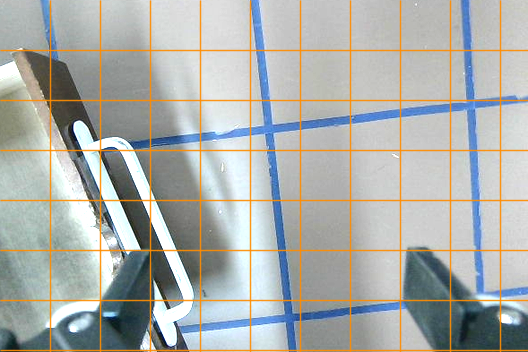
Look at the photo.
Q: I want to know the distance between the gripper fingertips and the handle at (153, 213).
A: 20.5 centimetres.
